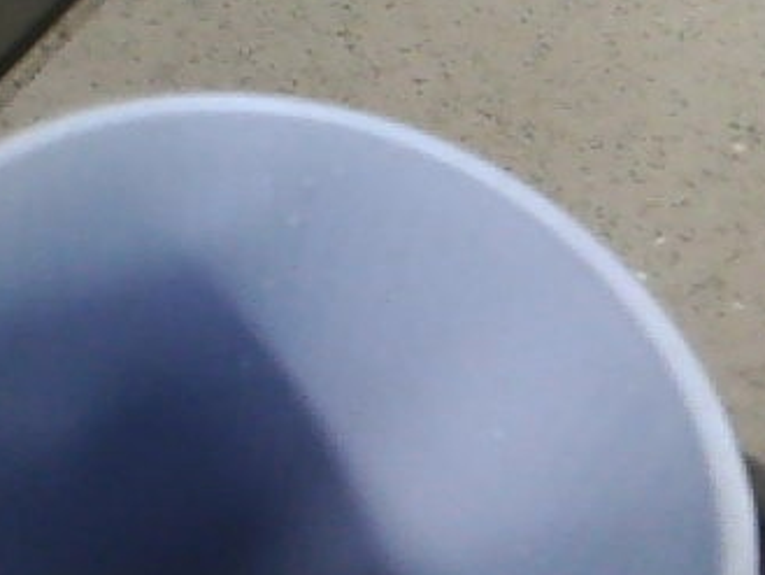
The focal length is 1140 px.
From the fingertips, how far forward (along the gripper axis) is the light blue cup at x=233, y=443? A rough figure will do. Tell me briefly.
3 centimeters ahead.
